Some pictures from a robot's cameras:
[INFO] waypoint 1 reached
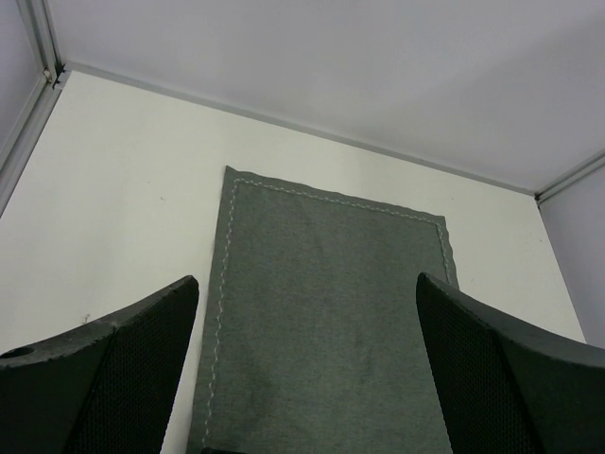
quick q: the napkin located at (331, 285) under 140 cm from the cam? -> yep
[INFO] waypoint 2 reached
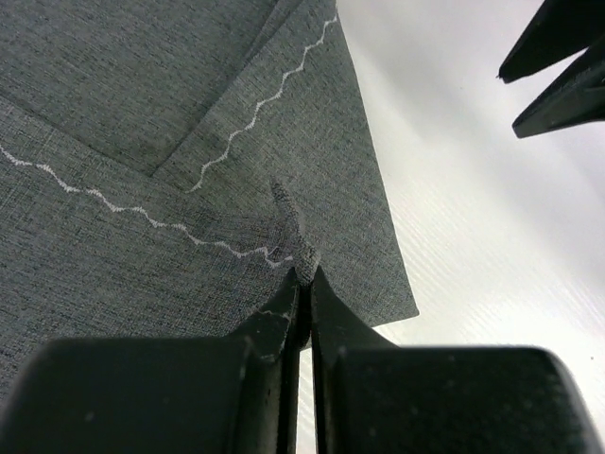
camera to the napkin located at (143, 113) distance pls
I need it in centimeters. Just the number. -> 20.8
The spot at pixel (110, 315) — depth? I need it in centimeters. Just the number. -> 18.0
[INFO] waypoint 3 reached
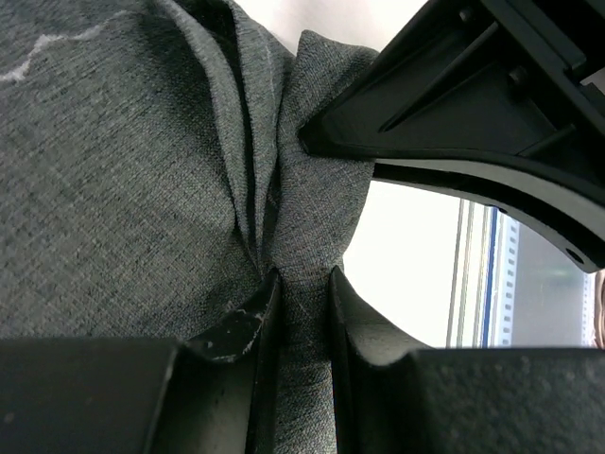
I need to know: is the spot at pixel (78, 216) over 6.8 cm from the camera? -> yep
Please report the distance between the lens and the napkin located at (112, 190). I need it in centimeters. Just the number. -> 12.0
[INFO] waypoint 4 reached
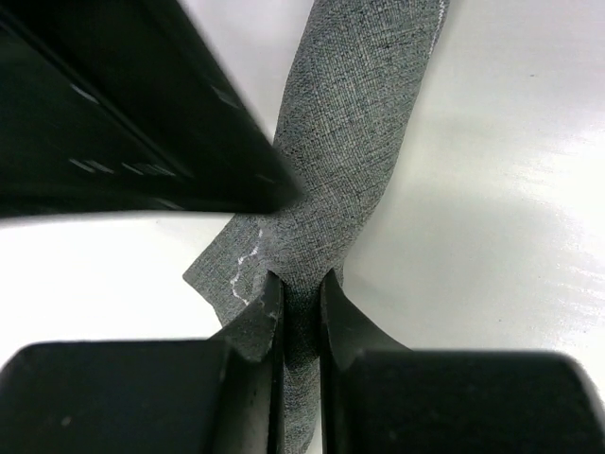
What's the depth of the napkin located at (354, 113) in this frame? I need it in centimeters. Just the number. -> 13.1
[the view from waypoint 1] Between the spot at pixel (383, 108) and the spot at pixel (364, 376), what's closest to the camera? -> spot at pixel (364, 376)
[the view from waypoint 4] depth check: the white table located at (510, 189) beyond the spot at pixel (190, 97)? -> yep
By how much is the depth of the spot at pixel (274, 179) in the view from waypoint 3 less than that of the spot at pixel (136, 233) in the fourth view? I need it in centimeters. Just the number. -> 8.4
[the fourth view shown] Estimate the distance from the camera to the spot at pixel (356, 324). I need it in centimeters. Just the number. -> 9.1
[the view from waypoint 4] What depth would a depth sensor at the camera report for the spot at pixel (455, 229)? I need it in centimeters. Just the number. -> 13.8
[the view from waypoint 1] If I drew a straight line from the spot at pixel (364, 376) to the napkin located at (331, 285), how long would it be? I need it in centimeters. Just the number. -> 15.5
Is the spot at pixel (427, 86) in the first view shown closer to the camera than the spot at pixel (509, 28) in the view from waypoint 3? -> nope
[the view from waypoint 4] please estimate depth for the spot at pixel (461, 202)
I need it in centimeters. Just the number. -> 13.7
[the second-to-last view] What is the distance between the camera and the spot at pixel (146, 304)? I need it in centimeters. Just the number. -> 12.4
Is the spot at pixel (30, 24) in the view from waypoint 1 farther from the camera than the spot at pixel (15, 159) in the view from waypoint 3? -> yep
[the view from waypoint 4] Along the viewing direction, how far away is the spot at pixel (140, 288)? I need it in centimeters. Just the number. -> 24.0
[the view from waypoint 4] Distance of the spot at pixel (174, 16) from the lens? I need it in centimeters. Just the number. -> 7.2
